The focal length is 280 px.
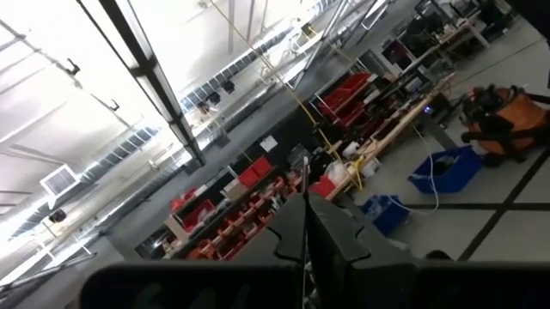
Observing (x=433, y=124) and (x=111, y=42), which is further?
(x=433, y=124)

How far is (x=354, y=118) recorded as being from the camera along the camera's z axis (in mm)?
4315

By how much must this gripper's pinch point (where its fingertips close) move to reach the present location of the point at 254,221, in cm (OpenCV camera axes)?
(-16.9, 46.6, 195.7)

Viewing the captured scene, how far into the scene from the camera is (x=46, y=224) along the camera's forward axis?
12.054 ft

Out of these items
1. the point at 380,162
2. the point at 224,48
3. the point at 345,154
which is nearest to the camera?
the point at 345,154

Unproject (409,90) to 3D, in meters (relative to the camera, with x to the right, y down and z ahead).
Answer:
(1.876, -0.922, 3.882)

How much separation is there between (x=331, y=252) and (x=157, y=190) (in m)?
4.759

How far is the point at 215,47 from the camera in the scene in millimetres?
3551

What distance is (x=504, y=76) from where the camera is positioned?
3.543m

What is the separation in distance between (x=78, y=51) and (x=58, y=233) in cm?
274.9

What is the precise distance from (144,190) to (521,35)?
21.159 feet

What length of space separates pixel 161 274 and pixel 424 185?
2952mm

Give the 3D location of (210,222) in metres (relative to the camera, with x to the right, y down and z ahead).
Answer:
(-0.490, 0.496, 2.057)

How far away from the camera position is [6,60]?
2.039 meters

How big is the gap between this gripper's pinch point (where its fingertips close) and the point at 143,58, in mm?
1979

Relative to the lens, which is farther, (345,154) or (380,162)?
(380,162)

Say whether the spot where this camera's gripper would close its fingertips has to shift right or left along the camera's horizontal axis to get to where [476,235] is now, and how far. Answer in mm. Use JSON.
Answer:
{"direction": "right", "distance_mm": 1280}

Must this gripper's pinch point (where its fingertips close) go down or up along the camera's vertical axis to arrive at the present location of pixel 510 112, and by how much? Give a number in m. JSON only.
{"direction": "up", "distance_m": 0.329}

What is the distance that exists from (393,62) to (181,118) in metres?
3.845

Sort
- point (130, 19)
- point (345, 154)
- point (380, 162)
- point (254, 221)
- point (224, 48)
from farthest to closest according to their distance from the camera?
1. point (380, 162)
2. point (224, 48)
3. point (345, 154)
4. point (254, 221)
5. point (130, 19)

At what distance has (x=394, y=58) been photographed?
489.2cm

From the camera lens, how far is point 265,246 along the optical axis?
0.207ft

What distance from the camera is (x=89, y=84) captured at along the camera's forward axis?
2.700 metres

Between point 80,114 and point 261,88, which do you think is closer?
point 80,114

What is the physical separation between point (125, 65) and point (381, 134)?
205.4cm

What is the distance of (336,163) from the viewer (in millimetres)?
2285

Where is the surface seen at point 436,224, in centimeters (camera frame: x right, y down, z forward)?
(127.0, 54.4, 218.6)
